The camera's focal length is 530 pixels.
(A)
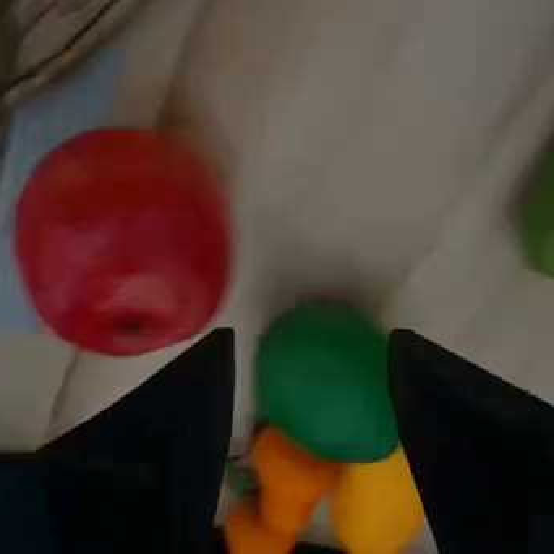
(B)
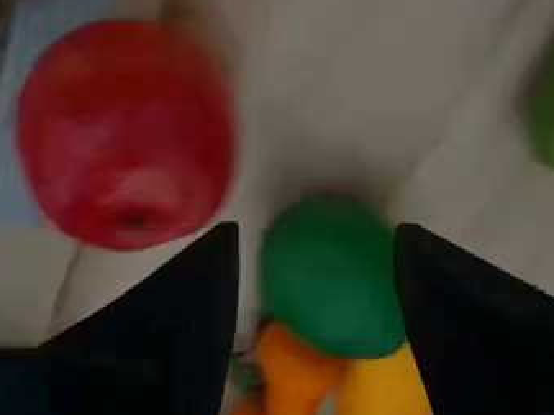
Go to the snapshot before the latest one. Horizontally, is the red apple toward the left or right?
Left.
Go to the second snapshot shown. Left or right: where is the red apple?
Left.
